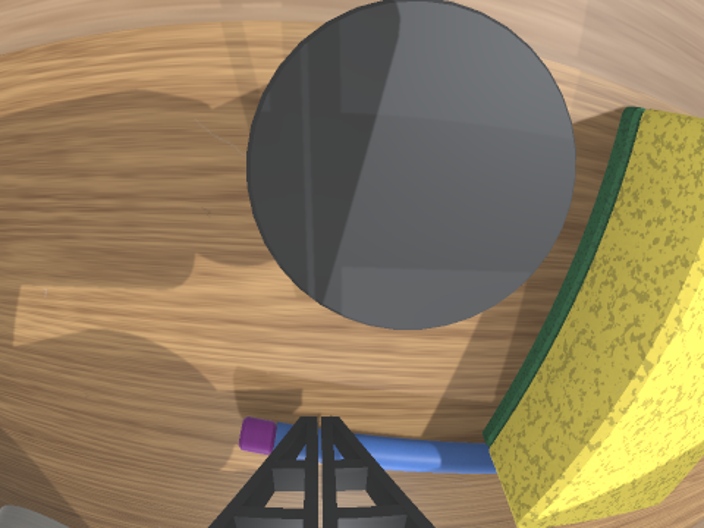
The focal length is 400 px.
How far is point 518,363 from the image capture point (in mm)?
100

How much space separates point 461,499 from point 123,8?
17.7 cm

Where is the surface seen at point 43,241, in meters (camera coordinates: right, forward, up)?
(-0.076, 0.077, 0.006)

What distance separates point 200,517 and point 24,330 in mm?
95

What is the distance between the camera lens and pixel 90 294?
8.4 cm

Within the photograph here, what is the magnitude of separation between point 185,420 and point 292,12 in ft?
0.35

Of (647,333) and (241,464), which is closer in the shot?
(647,333)

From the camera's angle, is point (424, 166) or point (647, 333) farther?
point (647, 333)

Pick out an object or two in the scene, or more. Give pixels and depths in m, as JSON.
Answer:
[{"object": "cylinder", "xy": [411, 163], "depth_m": 0.035}, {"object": "pen", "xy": [382, 449], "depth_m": 0.100}, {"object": "sponge", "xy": [649, 324], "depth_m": 0.060}]

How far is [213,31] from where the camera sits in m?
0.06

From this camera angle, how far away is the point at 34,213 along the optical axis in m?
0.07

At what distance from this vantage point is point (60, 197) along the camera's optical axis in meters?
0.07

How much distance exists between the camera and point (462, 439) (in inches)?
4.36

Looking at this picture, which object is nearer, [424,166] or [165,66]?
[424,166]

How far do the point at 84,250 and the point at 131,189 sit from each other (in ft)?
0.07

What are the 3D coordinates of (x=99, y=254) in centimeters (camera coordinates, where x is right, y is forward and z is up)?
(-5.9, 8.0, 0.2)

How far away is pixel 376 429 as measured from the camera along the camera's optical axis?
0.347 ft

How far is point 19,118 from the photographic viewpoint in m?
0.07
